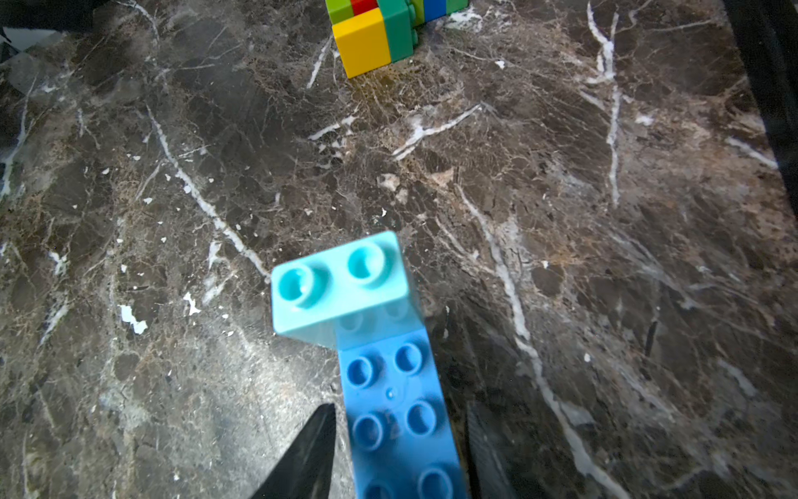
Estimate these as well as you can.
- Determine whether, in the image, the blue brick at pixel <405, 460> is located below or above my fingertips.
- In the image, the blue brick at pixel <405, 460> is below the fingertips.
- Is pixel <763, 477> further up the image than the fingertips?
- No.
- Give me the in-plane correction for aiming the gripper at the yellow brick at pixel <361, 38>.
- 2.7 cm left and 13.0 cm up, then it's aligned.
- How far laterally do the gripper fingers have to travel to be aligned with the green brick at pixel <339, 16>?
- 4.7 cm left.
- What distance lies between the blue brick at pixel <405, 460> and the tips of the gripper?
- My estimate: 1.8 cm.
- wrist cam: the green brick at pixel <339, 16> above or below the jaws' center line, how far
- It's 14.8 cm up.
